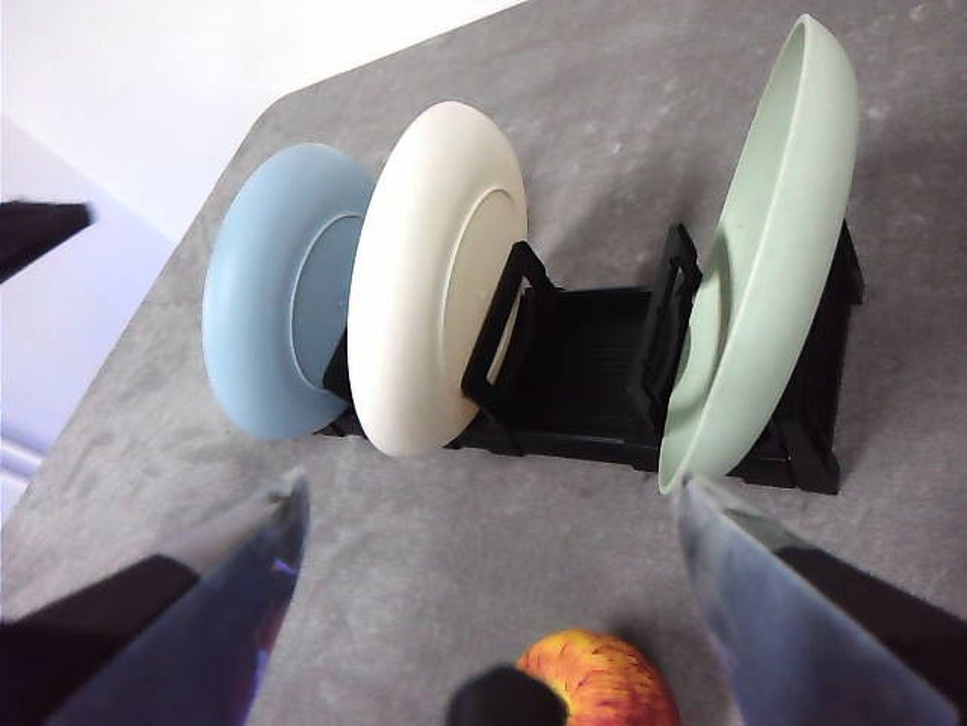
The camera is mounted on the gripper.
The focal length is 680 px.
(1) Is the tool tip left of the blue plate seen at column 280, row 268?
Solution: no
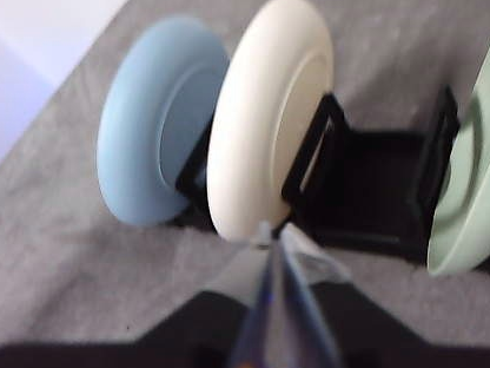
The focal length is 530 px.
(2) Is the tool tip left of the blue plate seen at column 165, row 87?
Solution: no
